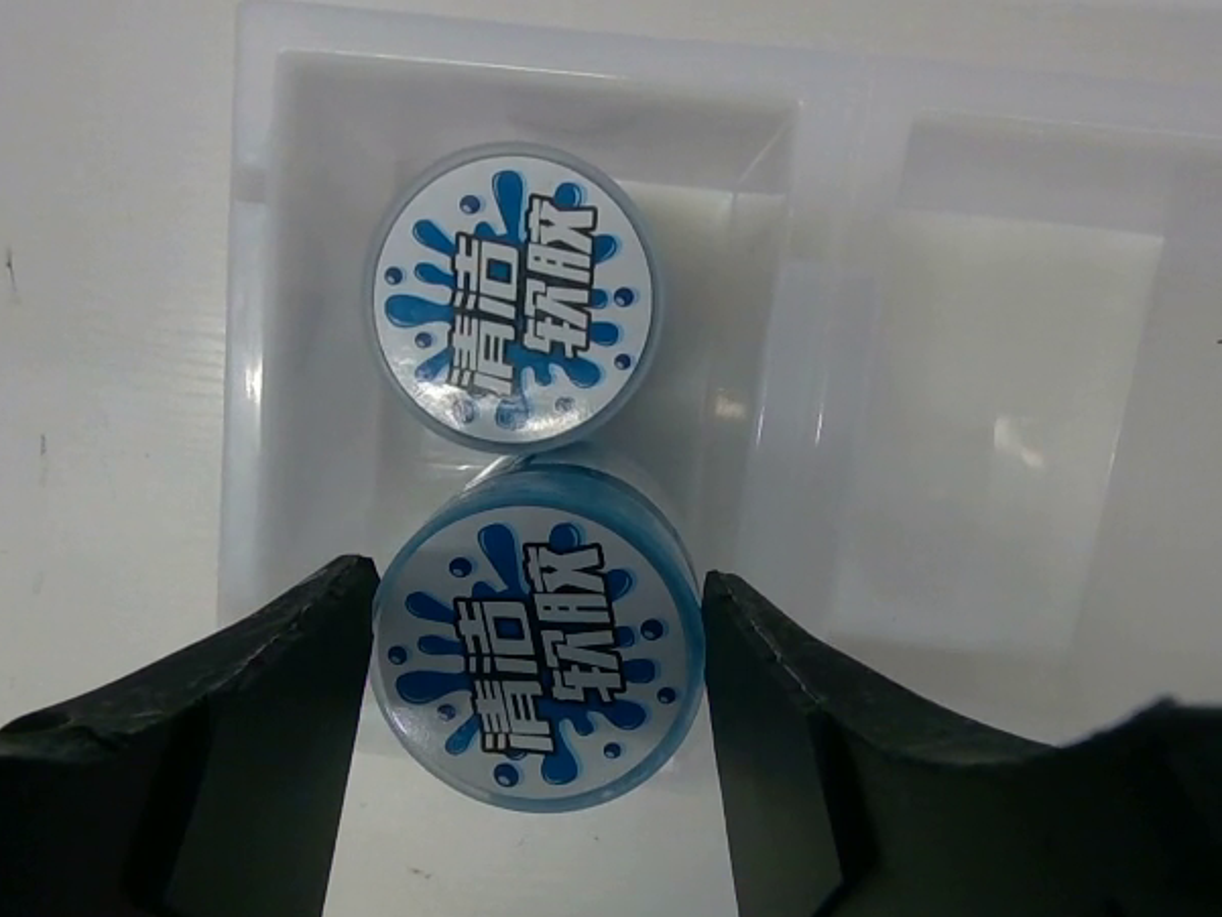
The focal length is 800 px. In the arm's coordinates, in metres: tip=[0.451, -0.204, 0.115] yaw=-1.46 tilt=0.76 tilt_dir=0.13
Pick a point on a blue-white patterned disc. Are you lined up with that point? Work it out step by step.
Blue-white patterned disc: pixel (537, 635)
Spot straight below the gripper: (538, 584)
Gap right in the image: about 0.000 m
Gap up in the image: about -0.008 m
Image right, in the arm's axes = (cos(yaw), sin(yaw)) = (cos(-1.46), sin(-1.46)) = (0.111, -0.994)
Image up, in the arm's axes = (-sin(yaw), cos(yaw)) = (0.994, 0.111)
Move = gap right * image right + gap up * image up = 0.000 * (0.111, -0.994) + (-0.008) * (0.994, 0.111) = (-0.008, -0.001) m
Target = tip + move = (0.451, -0.204) + (-0.008, -0.001) = (0.443, -0.205) m
Length of the move = sqrt((-0.008)^2 + (-0.001)^2) = 0.008 m
Lined up (within 0.02 m)? 0.008 < 0.02, so yes
